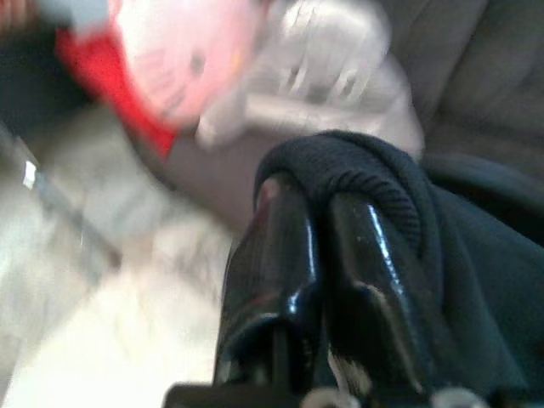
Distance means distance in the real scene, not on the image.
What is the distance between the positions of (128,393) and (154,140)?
62.9 cm

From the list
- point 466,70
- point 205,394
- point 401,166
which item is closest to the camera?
point 205,394

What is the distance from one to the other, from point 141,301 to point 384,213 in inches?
43.28

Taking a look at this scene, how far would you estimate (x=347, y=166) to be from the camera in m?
0.072

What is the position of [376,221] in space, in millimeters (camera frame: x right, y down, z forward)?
(19, 4, 63)

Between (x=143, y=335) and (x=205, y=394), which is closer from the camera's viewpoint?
(x=205, y=394)

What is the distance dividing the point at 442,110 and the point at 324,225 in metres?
0.927

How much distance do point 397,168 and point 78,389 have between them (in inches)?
41.95

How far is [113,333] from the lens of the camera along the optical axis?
969mm

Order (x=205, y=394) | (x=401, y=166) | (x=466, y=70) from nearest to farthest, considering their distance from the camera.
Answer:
(x=205, y=394) < (x=401, y=166) < (x=466, y=70)

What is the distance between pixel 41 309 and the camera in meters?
1.067

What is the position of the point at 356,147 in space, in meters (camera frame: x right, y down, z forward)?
(0.021, -0.013, 0.084)

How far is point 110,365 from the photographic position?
35.58 inches

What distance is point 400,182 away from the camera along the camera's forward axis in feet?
0.254

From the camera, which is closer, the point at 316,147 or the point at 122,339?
the point at 316,147

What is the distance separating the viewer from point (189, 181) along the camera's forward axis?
0.854 meters

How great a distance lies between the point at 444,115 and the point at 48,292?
1.297m

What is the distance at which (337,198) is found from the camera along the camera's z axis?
0.226 ft

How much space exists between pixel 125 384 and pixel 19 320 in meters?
0.453

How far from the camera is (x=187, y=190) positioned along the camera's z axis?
0.863 metres

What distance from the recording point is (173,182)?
2.917ft

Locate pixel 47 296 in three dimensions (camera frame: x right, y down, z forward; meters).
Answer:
(-0.730, 0.312, 1.104)
